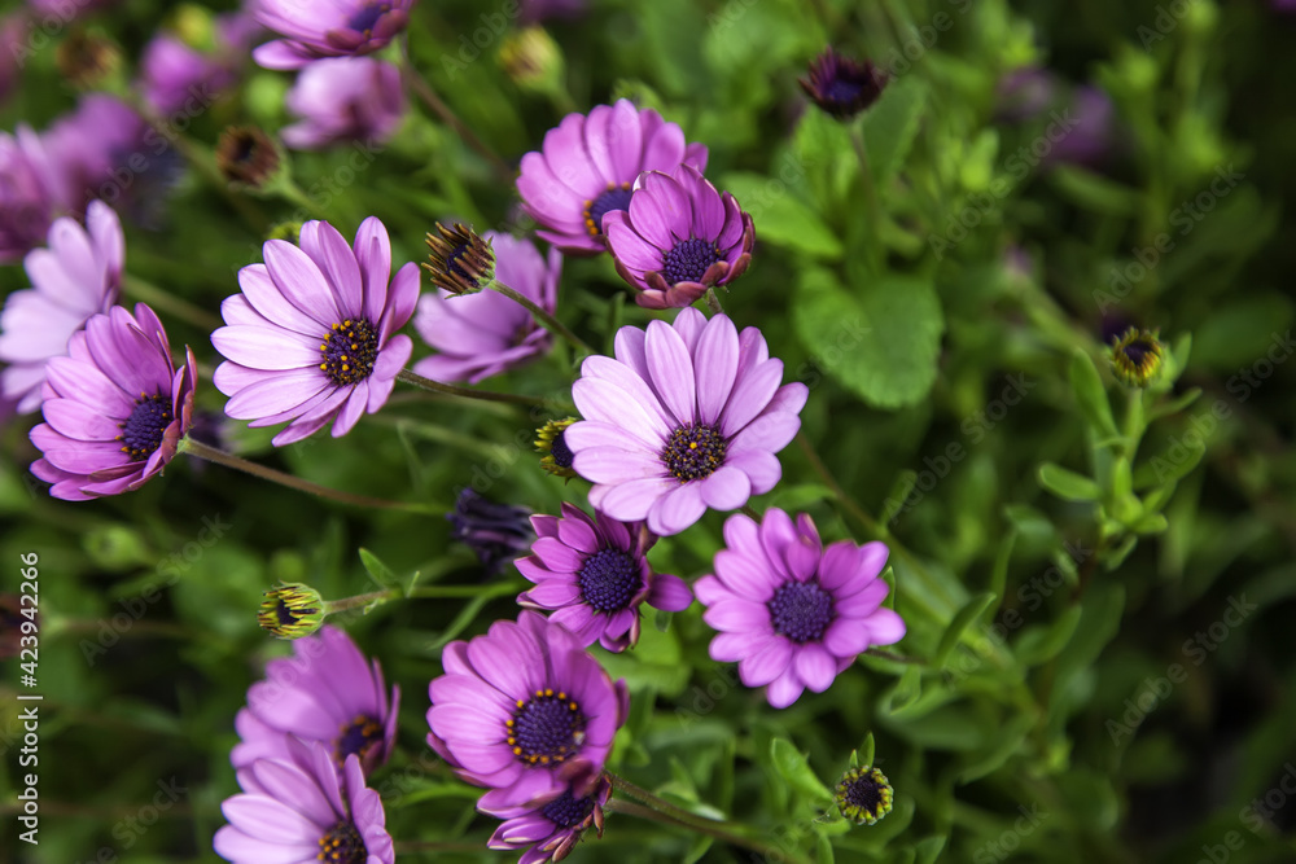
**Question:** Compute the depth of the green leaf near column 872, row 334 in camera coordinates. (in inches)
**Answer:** 15 inches

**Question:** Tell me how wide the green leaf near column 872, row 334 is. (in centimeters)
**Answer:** 4 centimeters

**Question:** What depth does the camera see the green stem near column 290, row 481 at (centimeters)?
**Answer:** 31 centimeters

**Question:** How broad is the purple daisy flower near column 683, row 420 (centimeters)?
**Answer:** 5 centimeters

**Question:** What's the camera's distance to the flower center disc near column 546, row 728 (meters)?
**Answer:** 0.30 meters

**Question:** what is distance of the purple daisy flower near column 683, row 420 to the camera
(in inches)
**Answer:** 12 inches

